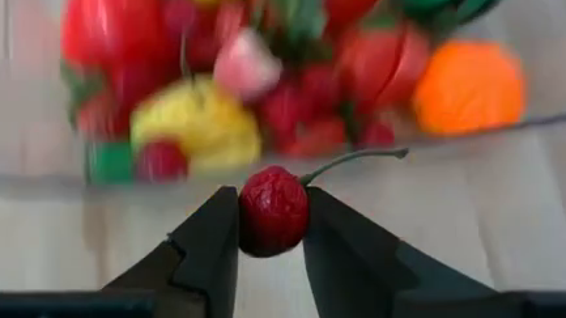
Q: Judging by the image, how wide do you think the small strawberry at (162, 165) is, in millimetres?
A: 20
Q: How far into the scene is the small red berry at (272, 198), counting from the camera, in millimetres?
A: 96
Q: Say how far the small red berry at (272, 198) is from the small strawberry at (162, 165). Use millimetres.
A: 74
Q: Along the viewing direction, how far away is the green stem at (398, 152), in millimetres?
A: 219
